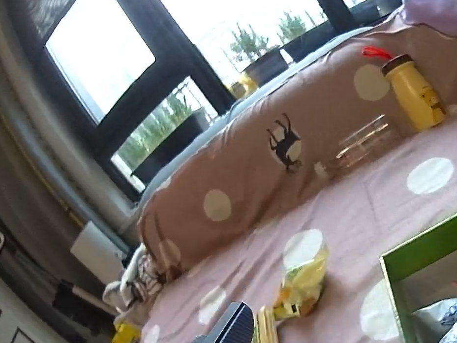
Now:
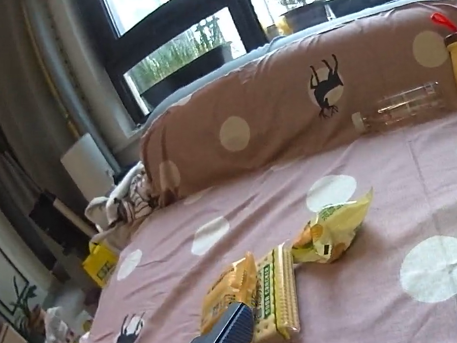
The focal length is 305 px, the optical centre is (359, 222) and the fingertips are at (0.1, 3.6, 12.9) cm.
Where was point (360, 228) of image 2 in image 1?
[325, 280]
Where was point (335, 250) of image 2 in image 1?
[305, 306]
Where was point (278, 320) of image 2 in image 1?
out of view
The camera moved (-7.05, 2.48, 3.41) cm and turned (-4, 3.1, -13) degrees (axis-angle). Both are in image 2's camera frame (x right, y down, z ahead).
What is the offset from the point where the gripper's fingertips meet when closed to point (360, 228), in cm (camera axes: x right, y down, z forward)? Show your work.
In image 1: (325, 280)
Lens distortion: small
Without the rotation = (325, 280) rotated by (4, -3.1, 13) degrees = (299, 248)
Parallax in x = 299 - 360 = -61 px
Pixels from centre = 299 - 359 = -60 px
Depth = (focal length · move right - pixels from centre · move ahead) / parallax = (305 · (-7.05) - (-60) · 3.41) / (-61) = (-2150.25 - (-204.6)) / (-61) = -1945.65 / (-61) = 31.9 cm
Right of the camera = (x - centre x) · depth / focal length = (360 - 359) · 31.9 / 305 = 0.1 cm
Down from the camera = (y - centre y) · depth / focal length = (228 - 222) · 31.9 / 305 = 0.6 cm
Offset = (right, down, depth) - fingertips = (0.1, 0.6, 31.9) - (0.1, 3.6, 12.9) = (0.0, -3.0, 19.0) cm
If I closed now, would that point be between the fingertips? no
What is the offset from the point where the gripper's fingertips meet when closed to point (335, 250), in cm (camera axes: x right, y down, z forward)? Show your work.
In image 1: (305, 306)
Lens distortion: small
Without the rotation = (305, 306) rotated by (4, -3.1, 13) degrees = (274, 269)
Parallax in x = 274 - 335 = -61 px
Pixels from centre = 274 - 359 = -85 px
Depth = (focal length · move right - pixels from centre · move ahead) / parallax = (305 · (-7.05) - (-85) · 3.41) / (-61) = (-2150.25 - (-289.85)) / (-61) = -1860.4 / (-61) = 30.5 cm
Right of the camera = (x - centre x) · depth / focal length = (335 - 359) · 30.5 / 305 = -2.4 cm
Down from the camera = (y - centre y) · depth / focal length = (250 - 222) · 30.5 / 305 = 2.8 cm
Offset = (right, down, depth) - fingertips = (-2.4, 2.8, 30.5) - (0.1, 3.6, 12.9) = (-2.5, -0.8, 17.6) cm
If I closed now, would that point be between the fingertips? no
